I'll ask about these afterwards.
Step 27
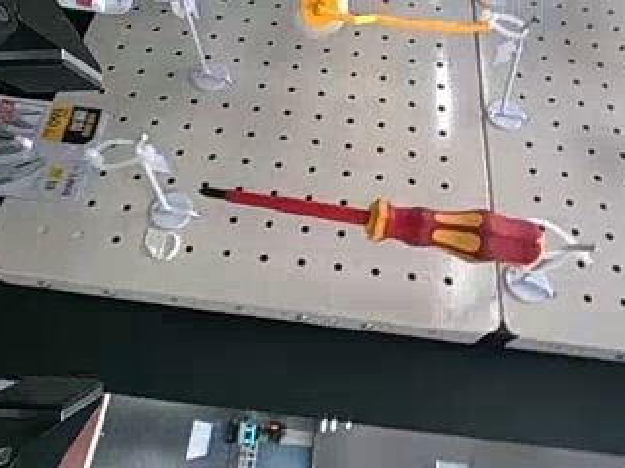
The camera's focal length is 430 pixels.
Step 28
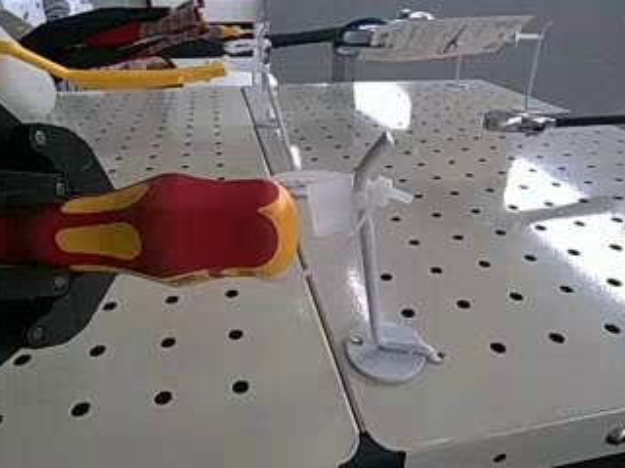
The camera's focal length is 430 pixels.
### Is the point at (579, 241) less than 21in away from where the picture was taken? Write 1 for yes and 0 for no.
1

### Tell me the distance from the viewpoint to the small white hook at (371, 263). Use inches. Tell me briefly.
Its depth is about 6.0in.

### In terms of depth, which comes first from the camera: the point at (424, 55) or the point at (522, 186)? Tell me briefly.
The point at (522, 186), by the look of it.

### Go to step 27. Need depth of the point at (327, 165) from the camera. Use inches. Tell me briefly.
Approximately 14.6in.

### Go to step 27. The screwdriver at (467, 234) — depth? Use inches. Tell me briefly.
The depth is 9.4in.

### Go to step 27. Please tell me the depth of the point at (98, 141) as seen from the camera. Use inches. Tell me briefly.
It's about 10.7in away.

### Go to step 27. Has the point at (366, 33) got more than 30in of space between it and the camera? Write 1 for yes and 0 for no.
0

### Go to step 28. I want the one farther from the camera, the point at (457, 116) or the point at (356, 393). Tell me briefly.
The point at (457, 116) is further away.

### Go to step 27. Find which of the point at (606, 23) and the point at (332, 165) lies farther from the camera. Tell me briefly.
Probably the point at (606, 23).

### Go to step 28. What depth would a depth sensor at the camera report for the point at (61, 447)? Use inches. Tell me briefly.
Approximately 5.5in.

